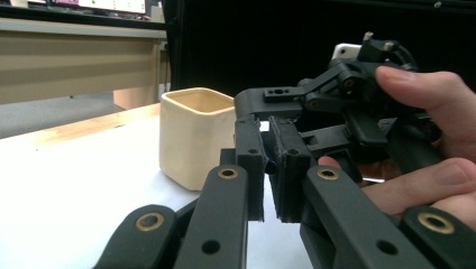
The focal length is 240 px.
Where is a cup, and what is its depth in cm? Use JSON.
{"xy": [193, 137], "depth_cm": 27.3}
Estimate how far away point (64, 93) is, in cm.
141.1
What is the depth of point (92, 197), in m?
0.28
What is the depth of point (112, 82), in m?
1.62
